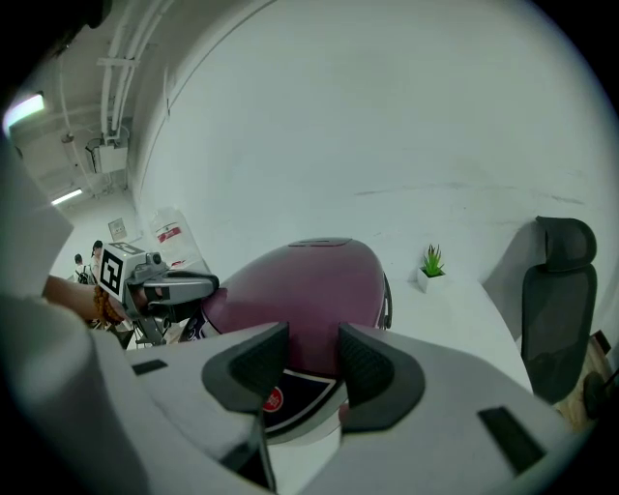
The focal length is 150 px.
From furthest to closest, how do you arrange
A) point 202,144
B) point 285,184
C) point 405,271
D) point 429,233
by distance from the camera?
point 202,144, point 285,184, point 405,271, point 429,233

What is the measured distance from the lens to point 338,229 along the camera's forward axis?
0.49 meters

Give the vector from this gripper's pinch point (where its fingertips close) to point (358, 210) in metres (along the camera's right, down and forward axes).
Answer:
(0.162, -0.174, 0.329)

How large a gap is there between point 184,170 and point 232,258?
28.95 inches

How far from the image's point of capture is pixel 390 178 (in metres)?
0.36

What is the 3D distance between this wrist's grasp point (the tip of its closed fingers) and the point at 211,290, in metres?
0.15

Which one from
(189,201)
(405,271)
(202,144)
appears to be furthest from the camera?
(189,201)

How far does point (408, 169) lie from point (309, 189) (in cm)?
31.0

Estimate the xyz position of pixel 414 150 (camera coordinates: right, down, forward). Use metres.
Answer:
(0.286, -0.268, 0.299)

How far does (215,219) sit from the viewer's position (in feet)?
2.58

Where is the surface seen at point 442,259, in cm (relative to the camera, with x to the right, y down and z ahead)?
(41.2, 3.3, 35.7)

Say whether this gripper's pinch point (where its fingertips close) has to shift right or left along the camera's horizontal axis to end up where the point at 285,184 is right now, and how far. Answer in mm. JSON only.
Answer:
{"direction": "left", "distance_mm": 78}

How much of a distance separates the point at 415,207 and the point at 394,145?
0.18 metres

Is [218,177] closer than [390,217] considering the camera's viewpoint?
No

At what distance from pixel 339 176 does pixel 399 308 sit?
43.7cm

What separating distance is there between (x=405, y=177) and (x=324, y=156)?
0.25 m

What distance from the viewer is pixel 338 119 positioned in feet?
1.13

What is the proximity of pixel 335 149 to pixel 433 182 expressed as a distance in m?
0.30

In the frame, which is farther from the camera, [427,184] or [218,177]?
[218,177]

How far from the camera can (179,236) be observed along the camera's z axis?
95.5cm

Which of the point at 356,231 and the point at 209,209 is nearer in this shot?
the point at 356,231

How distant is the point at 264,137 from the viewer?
0.46 metres

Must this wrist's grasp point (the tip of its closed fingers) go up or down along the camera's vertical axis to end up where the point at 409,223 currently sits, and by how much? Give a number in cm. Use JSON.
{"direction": "up", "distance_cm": 12.8}

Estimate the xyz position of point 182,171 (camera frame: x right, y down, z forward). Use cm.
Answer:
(-91.4, -55.9, 78.0)

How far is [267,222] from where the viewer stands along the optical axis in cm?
61.4

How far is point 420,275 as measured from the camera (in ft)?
1.31
